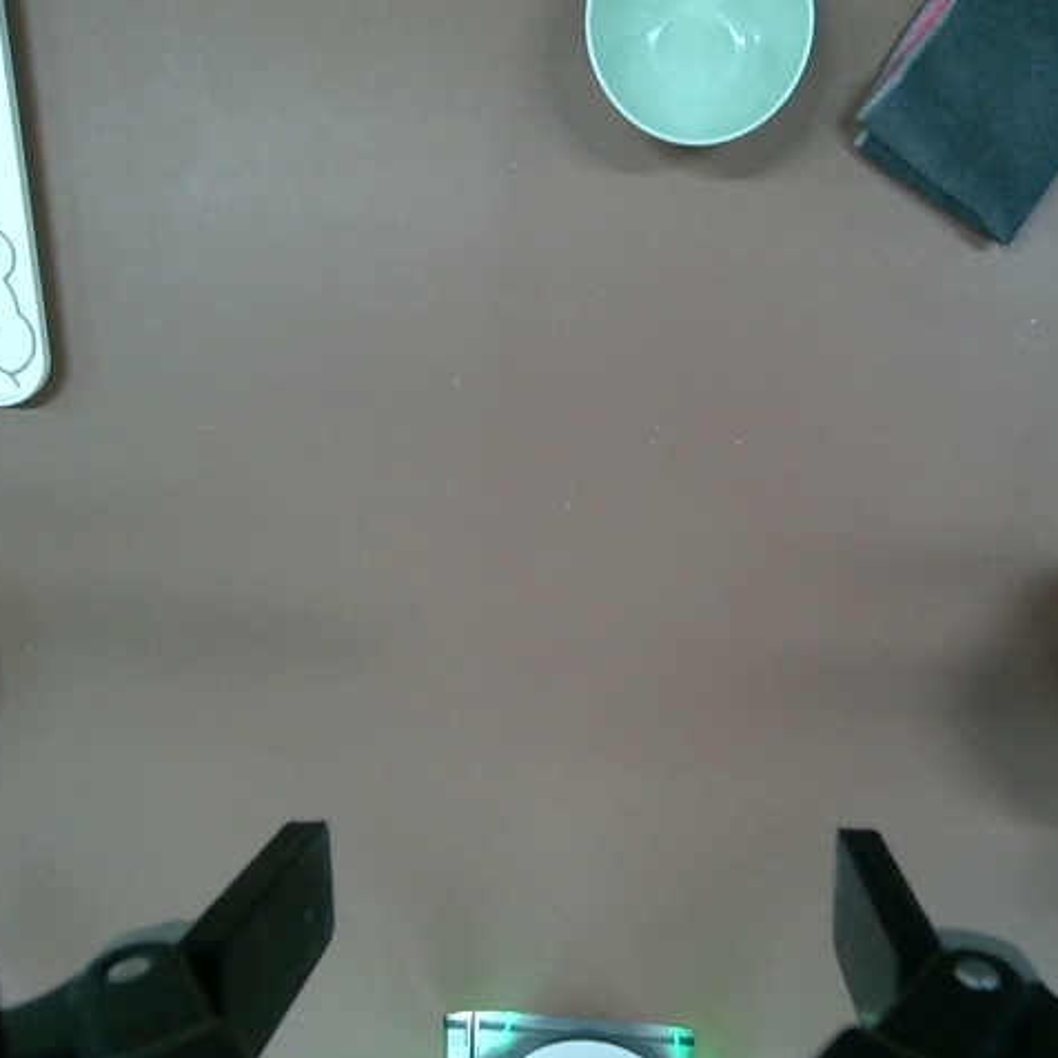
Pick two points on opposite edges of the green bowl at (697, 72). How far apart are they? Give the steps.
Physical size ~ 11.3 cm
Edge pixels: (595, 73), (801, 73)
Size in pixels = 801 - 595 = 206 px
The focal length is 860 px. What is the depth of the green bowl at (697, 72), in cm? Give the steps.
Depth = focal length * physical size / size in pixels = 860 * 11.3 / 206 = 47.2 cm
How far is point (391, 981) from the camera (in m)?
0.664
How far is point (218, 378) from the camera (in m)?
0.555
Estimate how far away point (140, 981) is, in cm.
10.3
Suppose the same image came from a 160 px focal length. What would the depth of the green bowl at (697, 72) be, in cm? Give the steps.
Depth = focal length * physical size / size in pixels = 160 * 11.3 / 206 = 8.8 cm
